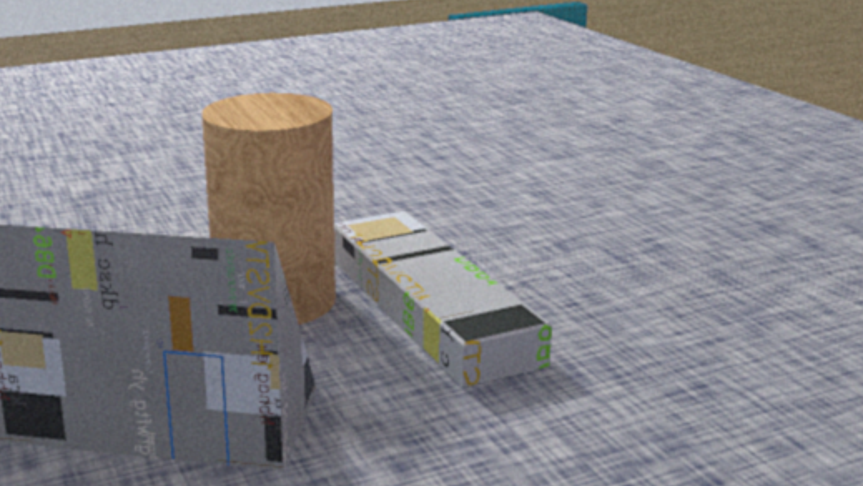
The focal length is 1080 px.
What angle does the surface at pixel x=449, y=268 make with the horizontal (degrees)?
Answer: About 0°.
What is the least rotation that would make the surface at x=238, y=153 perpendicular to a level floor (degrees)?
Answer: About 0°.
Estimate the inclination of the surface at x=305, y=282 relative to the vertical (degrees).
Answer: About 0°.
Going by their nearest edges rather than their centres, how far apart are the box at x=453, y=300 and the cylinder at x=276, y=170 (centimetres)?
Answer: About 1 centimetre.
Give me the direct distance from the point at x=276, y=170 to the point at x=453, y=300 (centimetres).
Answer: About 7 centimetres.
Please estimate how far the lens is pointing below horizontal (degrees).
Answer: About 24°.
